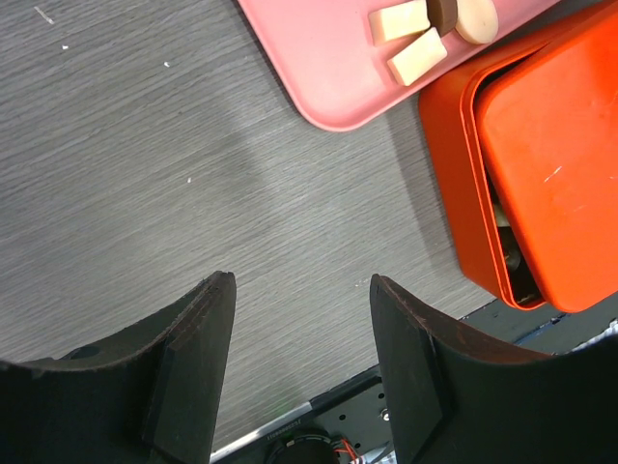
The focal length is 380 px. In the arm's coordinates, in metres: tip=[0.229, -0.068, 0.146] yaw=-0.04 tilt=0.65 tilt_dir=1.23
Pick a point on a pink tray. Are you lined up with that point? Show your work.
Pink tray: at (335, 76)
Where the gripper would land if lowered straight down: (261, 212)
Gap right in the picture ≈ 0.050 m
Gap up in the picture ≈ 0.092 m
Picture right, in the arm's axes = (cos(yaw), sin(yaw)) = (cos(-0.04), sin(-0.04)) = (0.999, -0.040)
Picture up, in the arm's axes = (-sin(yaw), cos(yaw)) = (0.040, 0.999)
Move = gap right × picture right + gap up × picture up = 0.050 × (0.999, -0.040) + 0.092 × (0.040, 0.999) = (0.054, 0.090) m
Target = tip + move = (0.229, -0.068) + (0.054, 0.090) = (0.283, 0.022) m
Distance to move = √(0.054² + 0.090²) = 0.105 m
Lined up (within 0.02 m)? 0.105 ≥ 0.02, so no
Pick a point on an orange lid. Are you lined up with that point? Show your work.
Orange lid: at (547, 116)
Where the gripper would land if lowered straight down: (261, 212)
Gap right in the picture ≈ 0.165 m
Gap up in the picture ≈ 0.067 m
Picture right, in the arm's axes = (cos(yaw), sin(yaw)) = (cos(-0.04), sin(-0.04)) = (0.999, -0.040)
Picture up, in the arm's axes = (-sin(yaw), cos(yaw)) = (0.040, 0.999)
Move = gap right × picture right + gap up × picture up = 0.165 × (0.999, -0.040) + 0.067 × (0.040, 0.999) = (0.168, 0.060) m
Target = tip + move = (0.229, -0.068) + (0.168, 0.060) = (0.397, -0.008) m
Distance to move = √(0.168² + 0.060²) = 0.178 m
Lined up (within 0.02 m)? 0.178 ≥ 0.02, so no
